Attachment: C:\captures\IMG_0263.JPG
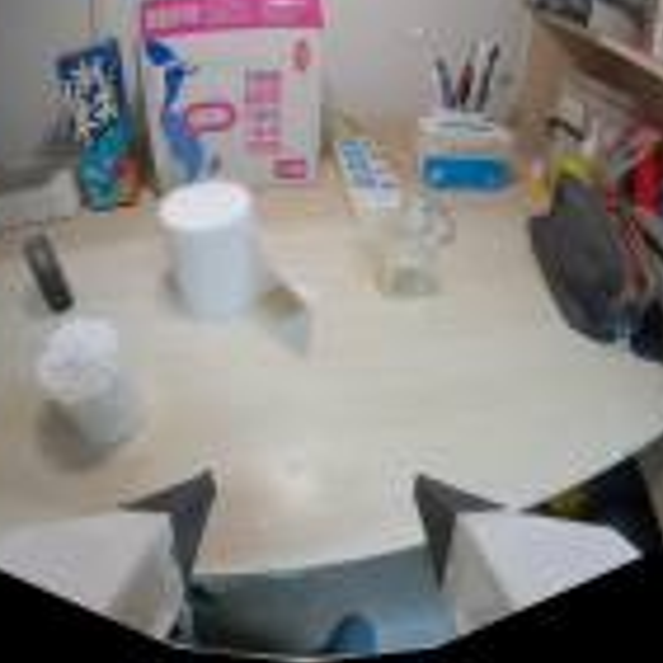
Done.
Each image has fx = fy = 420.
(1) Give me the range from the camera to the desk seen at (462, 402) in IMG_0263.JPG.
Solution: 13.4 inches
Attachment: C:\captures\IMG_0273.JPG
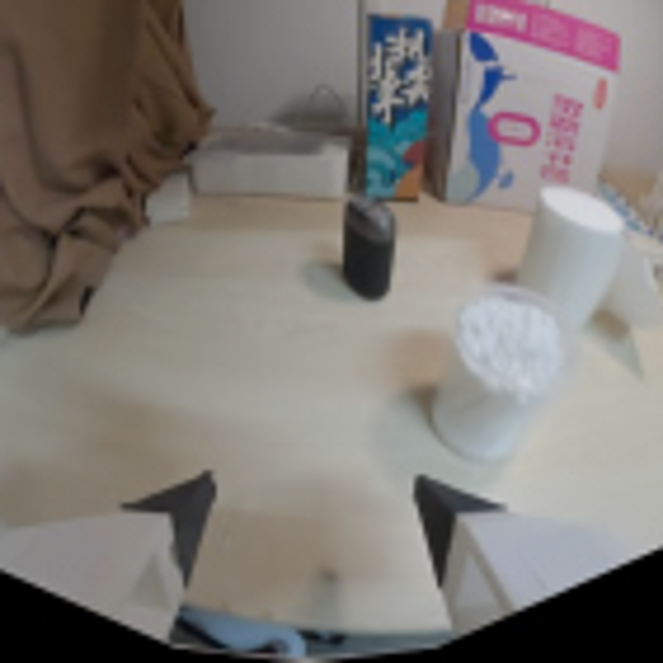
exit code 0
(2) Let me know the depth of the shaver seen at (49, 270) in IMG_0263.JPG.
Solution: 12.9 inches
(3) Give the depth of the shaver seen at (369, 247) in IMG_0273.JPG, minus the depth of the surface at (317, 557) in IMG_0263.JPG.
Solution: 2.7 inches
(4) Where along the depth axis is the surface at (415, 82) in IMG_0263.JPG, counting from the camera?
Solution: 23.6 inches
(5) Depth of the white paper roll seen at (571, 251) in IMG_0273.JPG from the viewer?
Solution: 11.0 inches
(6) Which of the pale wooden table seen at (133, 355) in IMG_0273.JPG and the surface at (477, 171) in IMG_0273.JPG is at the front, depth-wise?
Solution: The pale wooden table seen at (133, 355) in IMG_0273.JPG
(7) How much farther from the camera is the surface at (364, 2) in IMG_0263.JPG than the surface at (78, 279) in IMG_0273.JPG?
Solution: 5.7 inches
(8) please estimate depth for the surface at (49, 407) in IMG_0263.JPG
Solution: 11.8 inches
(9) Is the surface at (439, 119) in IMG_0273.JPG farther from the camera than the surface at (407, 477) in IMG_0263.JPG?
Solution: Yep
